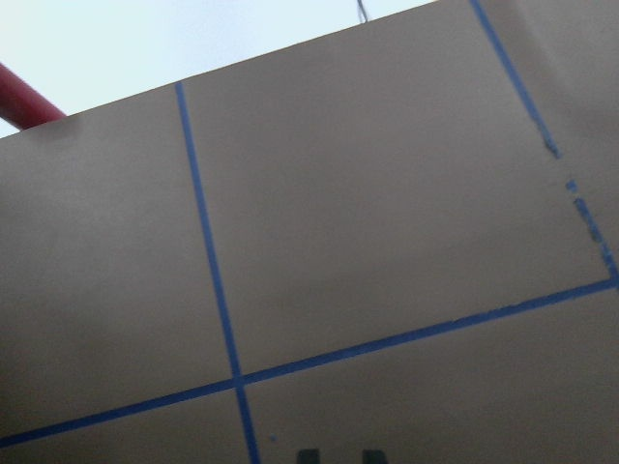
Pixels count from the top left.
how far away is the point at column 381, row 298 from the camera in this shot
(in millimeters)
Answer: about 472 mm
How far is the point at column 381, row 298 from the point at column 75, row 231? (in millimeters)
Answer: about 374 mm
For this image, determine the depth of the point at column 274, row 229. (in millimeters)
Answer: about 512 mm
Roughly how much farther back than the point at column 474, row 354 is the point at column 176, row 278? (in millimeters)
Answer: about 67 mm
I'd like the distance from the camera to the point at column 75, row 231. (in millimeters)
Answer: about 547 mm
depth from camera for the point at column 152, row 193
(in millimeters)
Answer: about 548 mm
